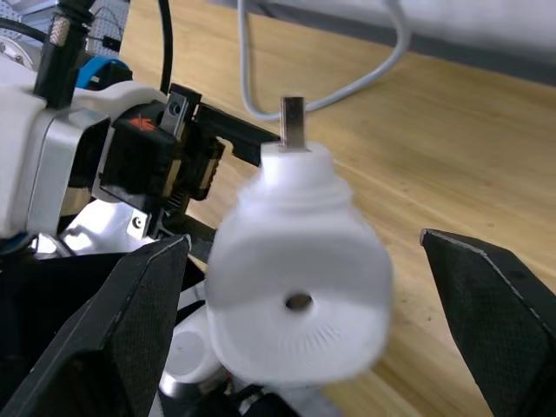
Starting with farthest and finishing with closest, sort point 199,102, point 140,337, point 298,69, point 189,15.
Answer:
1. point 189,15
2. point 298,69
3. point 199,102
4. point 140,337

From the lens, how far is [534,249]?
19.6cm

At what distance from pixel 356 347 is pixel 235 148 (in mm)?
111

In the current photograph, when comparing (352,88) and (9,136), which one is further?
(352,88)

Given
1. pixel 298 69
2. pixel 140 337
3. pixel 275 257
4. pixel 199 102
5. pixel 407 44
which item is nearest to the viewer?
pixel 140 337

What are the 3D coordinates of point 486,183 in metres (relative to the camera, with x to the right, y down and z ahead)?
(0.131, -0.014, 0.212)

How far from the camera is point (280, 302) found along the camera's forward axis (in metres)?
0.094

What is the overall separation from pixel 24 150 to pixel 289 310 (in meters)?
0.094

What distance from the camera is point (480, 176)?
0.700 feet

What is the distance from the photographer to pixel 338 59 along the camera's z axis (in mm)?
279

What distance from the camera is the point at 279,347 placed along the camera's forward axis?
0.311ft

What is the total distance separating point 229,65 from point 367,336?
13.27 inches

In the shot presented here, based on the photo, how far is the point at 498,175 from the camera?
208 mm

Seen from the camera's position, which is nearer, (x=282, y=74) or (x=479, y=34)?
(x=479, y=34)

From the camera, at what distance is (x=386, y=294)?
94 mm

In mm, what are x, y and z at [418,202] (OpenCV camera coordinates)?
(98, -3, 237)

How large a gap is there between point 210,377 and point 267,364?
33.3cm

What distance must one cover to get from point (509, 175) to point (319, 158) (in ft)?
0.554

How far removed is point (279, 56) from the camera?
32.1 cm

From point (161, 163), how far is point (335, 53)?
0.201 m

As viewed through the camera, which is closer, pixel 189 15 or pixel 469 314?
pixel 469 314

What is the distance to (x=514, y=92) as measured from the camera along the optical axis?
0.202 m

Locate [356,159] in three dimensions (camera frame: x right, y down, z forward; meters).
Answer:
(0.061, -0.037, 0.266)
